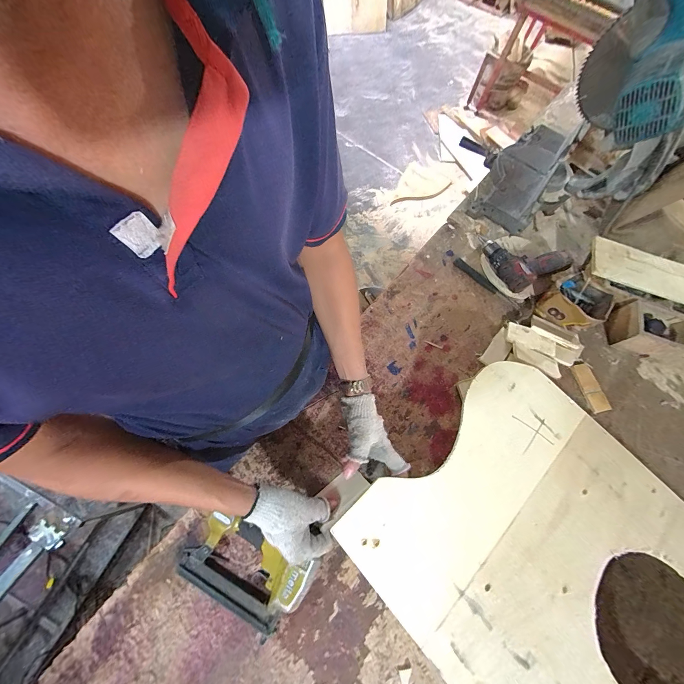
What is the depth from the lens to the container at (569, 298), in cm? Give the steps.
Opposite edges: (535, 302), (614, 302)
True size across the view: about 19.4 cm
Size in the image = 614 - 535 = 79 px
Focal length: about 290 px
Distance from the camera = focal length * true size / size in the image = 290 * 19.4 / 79 = 71.2 cm
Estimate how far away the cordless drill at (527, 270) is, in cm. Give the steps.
Opposite edges: (481, 251), (571, 265)
True size across the view: about 23.9 cm
Size in the image = sqrt((571 - 481)^2 + (265 - 251)^2) = 91 px
Distance from the camera = focal length * true size / size in the image = 290 * 23.9 / 91 = 76.2 cm
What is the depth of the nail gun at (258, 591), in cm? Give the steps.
Opposite edges: (206, 520), (306, 593)
True size across the view: about 20.7 cm
Size in the image = sqrt((306 - 206)^2 + (593 - 520)^2) = 124 px
Distance from the camera = focal length * true size / size in the image = 290 * 20.7 / 124 = 48.4 cm
